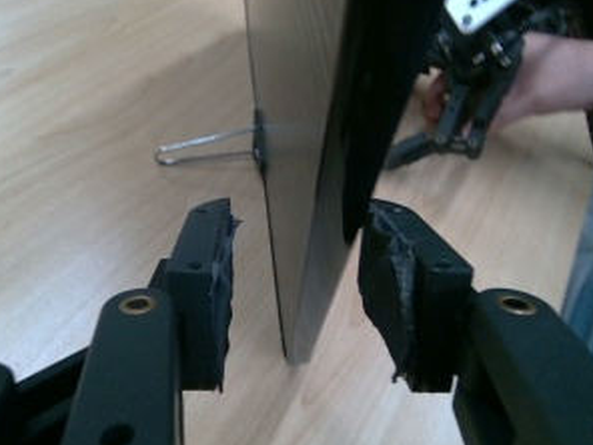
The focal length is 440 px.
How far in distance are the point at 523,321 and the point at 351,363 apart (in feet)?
0.68

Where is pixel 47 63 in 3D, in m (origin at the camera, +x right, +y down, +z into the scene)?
(-0.176, -0.112, 0.291)

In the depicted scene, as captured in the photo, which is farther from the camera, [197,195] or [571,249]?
[571,249]

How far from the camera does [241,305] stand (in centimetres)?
25.5

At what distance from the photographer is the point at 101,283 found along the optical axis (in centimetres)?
23.1

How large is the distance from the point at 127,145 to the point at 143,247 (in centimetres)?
7.6

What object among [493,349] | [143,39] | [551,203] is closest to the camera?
[493,349]

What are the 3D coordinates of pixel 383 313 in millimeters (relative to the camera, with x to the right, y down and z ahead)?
(19, 20, 96)

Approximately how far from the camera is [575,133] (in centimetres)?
49.2

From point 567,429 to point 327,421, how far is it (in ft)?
0.69

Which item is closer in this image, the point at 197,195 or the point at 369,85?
the point at 369,85

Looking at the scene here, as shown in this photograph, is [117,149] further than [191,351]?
Yes

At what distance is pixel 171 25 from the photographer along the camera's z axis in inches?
14.00

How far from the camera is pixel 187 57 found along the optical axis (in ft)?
1.12

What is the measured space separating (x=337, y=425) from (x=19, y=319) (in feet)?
0.58

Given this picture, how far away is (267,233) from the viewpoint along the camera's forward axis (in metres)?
0.29

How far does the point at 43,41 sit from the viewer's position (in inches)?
11.79

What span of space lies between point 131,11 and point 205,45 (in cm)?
6.6

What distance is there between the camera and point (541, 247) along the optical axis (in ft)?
1.24

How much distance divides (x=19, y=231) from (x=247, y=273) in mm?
133

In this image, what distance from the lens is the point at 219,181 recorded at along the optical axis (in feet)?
0.97

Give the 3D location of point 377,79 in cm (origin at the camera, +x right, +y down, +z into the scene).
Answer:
(1.2, -2.1, 6.7)

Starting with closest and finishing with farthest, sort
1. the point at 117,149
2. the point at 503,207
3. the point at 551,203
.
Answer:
the point at 117,149, the point at 503,207, the point at 551,203
